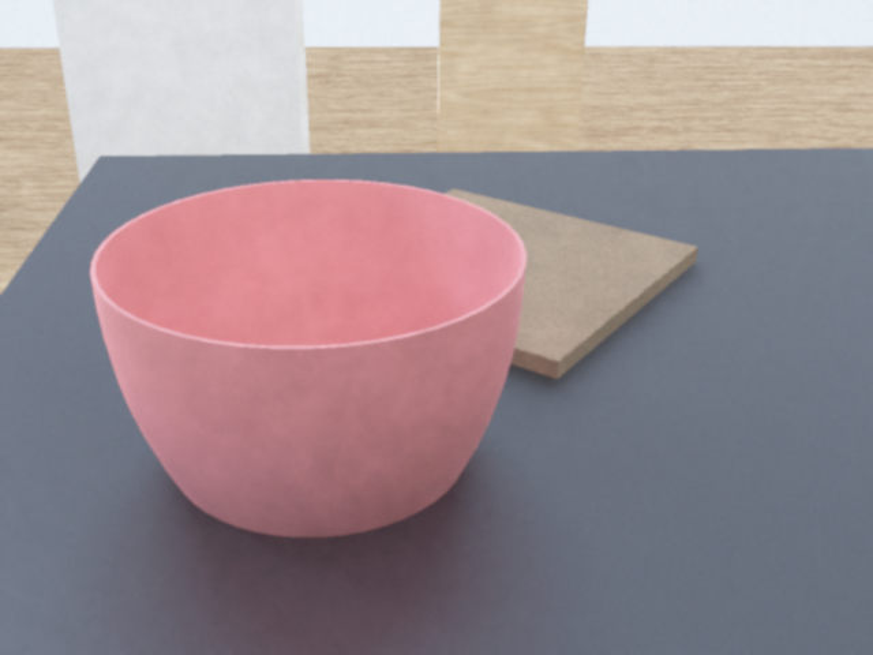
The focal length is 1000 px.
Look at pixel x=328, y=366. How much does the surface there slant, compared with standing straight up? 1°
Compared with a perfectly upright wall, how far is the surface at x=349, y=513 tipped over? 22°
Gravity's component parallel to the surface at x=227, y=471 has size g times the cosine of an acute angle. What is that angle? 15°
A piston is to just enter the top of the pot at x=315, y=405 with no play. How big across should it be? 7 inches
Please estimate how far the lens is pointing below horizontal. 27°
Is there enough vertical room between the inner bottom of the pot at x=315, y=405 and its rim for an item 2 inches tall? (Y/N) Y
